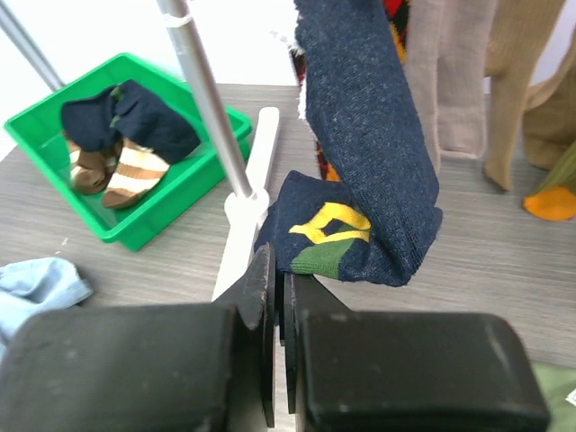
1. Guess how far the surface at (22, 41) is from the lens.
67.7 centimetres
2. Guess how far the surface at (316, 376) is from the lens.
3.2 centimetres
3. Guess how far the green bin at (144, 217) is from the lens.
42.8 centimetres
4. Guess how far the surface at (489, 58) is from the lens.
34.9 centimetres
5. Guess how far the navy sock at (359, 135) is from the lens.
10.7 centimetres
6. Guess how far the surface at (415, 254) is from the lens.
10.6 centimetres
